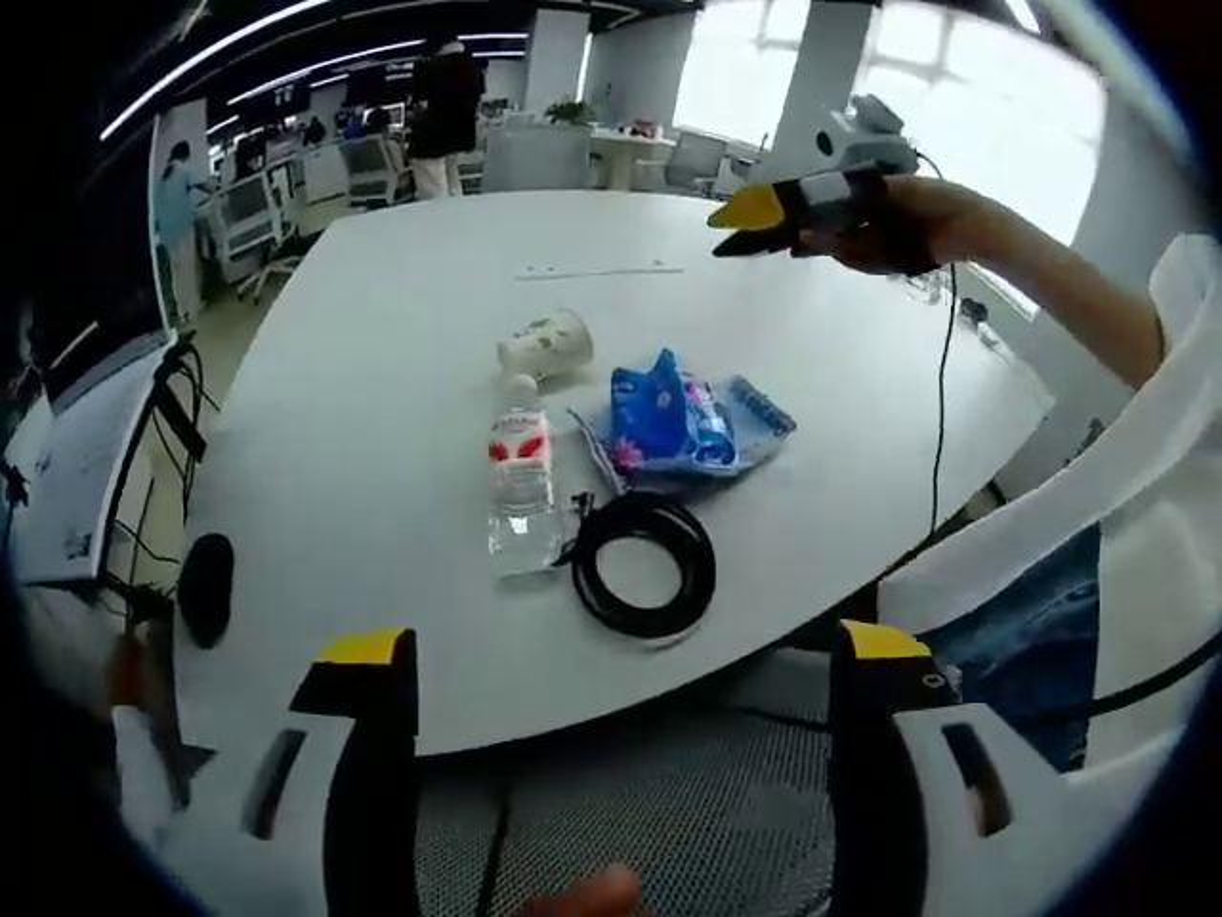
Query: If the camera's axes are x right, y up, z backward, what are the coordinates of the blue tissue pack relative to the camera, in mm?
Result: [42, 21, -349]
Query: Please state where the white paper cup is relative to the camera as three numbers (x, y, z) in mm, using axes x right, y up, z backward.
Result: [-68, 107, -380]
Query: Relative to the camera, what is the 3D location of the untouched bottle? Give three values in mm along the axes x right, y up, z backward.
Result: [-68, -45, -266]
